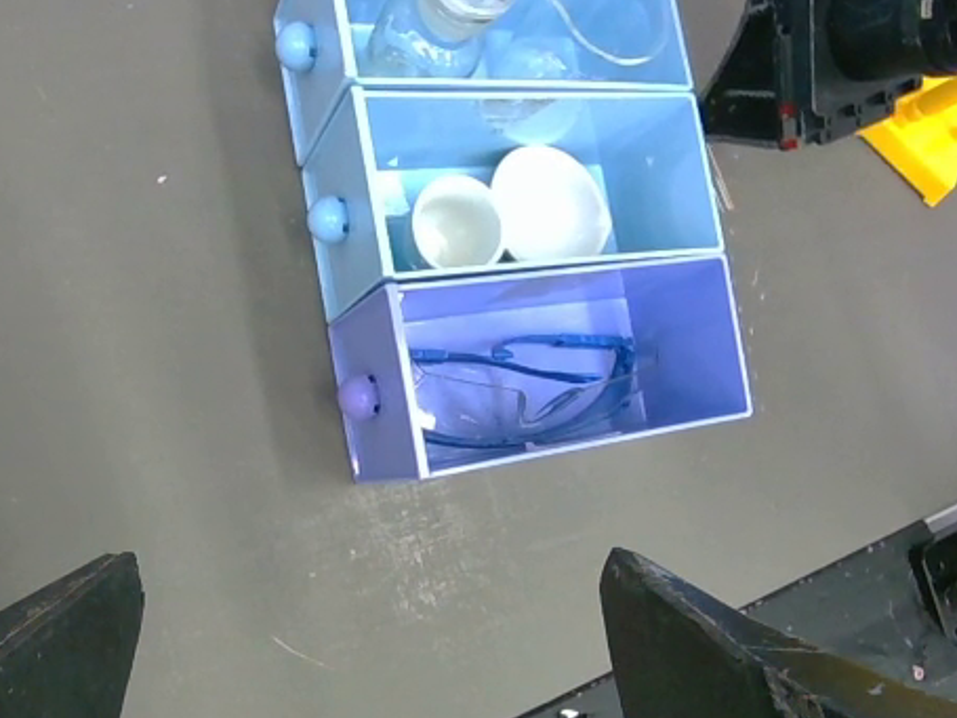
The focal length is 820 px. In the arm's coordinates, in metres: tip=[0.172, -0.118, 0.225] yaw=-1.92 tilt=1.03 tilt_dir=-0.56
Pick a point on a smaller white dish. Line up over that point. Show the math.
Smaller white dish: pixel (550, 198)
Going straight down, the gripper lands at: (205, 571)
Error right in the picture ~ 0.156 m
Error up in the picture ~ 0.178 m
Picture right, in the arm's axes = (cos(yaw), sin(yaw)) = (cos(-1.92), sin(-1.92)) = (-0.342, -0.940)
Picture up, in the arm's axes = (-sin(yaw), cos(yaw)) = (0.940, -0.342)
Move = error right * picture right + error up * picture up = 0.156 * (-0.342, -0.940) + 0.178 * (0.940, -0.342) = (0.114, -0.208) m
Goal = tip + move = (0.172, -0.118) + (0.114, -0.208) = (0.286, -0.326) m
Distance to move = sqrt(0.114**2 + (-0.208)**2) = 0.237 m
Lined up before moving (within 0.02 m)? 0.237 >= 0.02, so no
